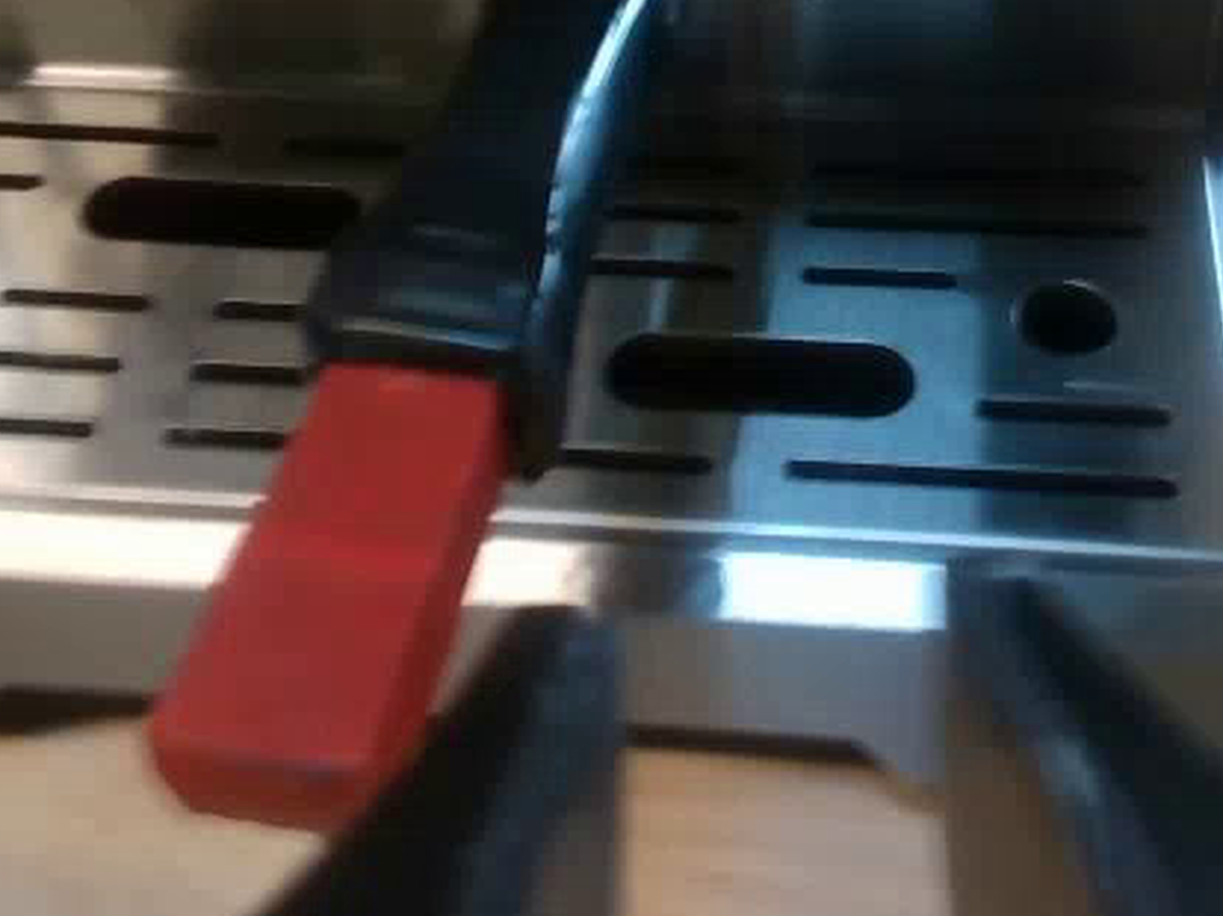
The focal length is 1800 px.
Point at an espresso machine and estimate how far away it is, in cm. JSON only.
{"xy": [804, 110], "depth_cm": 37.6}
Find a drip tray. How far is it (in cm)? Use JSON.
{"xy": [864, 376], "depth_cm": 33.2}
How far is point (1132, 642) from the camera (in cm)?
29.3
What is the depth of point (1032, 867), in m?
0.09
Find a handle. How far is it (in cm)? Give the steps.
Pixel: (290, 710)
Opposite edges: (242, 816), (461, 377)
Apparent size = sqrt((461 - 242)**2 + (816 - 377)**2) = 491 px
True size ~ 4.9 cm
Distance from the camera = focal length * true size / apparent size = 1800 * 4.9 / 491 = 18.0 cm
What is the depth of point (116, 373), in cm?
33.1
